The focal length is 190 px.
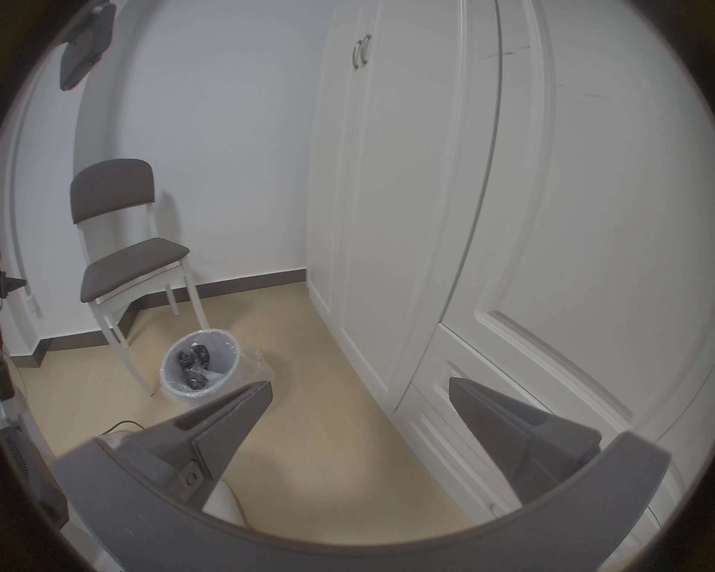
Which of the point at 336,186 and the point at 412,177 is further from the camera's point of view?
the point at 336,186

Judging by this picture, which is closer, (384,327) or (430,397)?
(430,397)

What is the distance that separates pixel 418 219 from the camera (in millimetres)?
331

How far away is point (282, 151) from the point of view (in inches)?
33.08

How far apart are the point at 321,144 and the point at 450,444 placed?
1.005 meters

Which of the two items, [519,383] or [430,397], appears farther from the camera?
[430,397]

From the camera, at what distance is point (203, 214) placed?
0.793m

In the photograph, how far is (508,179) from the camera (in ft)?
0.604

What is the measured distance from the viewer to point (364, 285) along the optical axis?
536mm

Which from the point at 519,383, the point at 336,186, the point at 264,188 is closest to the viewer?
the point at 519,383

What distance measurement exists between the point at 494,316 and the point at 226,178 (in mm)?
1157

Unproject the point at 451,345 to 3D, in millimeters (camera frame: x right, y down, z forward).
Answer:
(160, 98, 302)

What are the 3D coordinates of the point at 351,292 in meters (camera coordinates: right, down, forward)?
(-0.019, 0.017, 0.613)

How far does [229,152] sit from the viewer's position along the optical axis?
716 millimetres

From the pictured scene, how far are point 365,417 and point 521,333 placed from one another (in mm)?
553

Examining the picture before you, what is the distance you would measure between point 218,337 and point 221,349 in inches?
1.46

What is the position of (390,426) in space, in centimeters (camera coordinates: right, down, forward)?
(10.7, 45.4, 54.6)

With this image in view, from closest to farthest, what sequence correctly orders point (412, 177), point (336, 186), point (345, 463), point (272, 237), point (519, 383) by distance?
point (519, 383)
point (412, 177)
point (345, 463)
point (336, 186)
point (272, 237)

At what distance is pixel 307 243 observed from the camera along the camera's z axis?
0.939m

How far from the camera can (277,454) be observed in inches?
16.60

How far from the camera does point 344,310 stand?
2.230 ft

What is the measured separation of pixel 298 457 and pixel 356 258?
0.600 m

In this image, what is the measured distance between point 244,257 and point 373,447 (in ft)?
3.592
